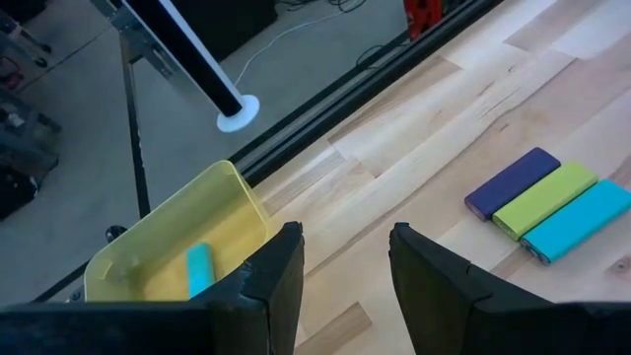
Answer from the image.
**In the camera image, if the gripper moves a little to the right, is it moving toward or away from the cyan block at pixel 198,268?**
away from

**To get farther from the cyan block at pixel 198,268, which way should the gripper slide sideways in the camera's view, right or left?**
right

